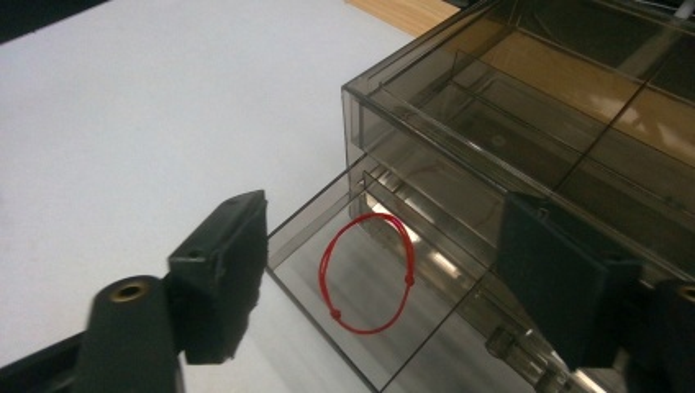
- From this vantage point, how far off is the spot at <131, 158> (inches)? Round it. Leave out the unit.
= 10
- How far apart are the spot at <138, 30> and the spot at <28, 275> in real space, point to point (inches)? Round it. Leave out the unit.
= 10
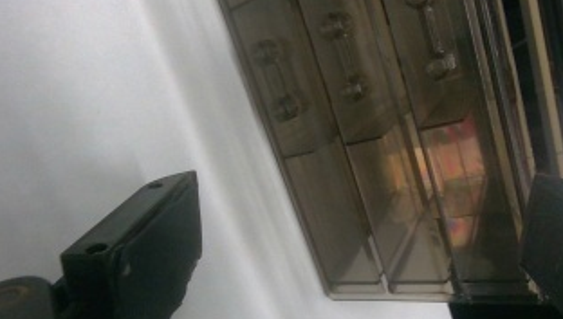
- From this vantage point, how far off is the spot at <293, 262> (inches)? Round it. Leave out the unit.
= 8
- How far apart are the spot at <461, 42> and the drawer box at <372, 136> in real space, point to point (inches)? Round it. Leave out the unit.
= 2
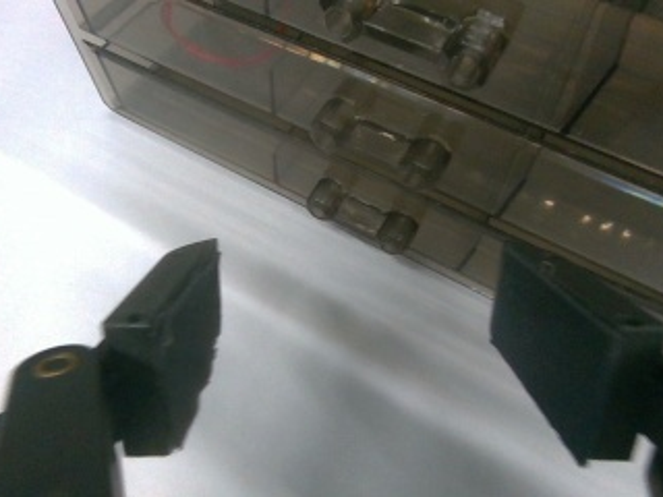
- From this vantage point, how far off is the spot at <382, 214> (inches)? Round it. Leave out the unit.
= 6
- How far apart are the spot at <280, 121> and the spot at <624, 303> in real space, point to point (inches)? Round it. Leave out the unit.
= 4
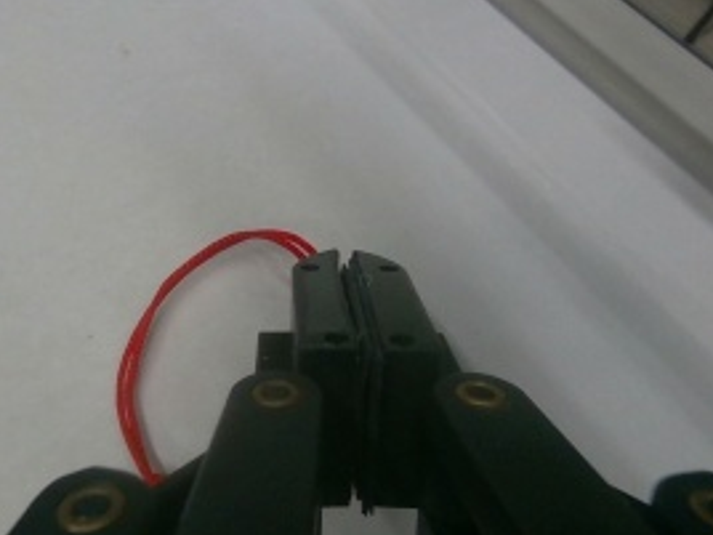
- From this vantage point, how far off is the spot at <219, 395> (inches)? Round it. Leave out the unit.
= 4
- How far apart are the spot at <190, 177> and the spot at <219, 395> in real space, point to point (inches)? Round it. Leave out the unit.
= 2
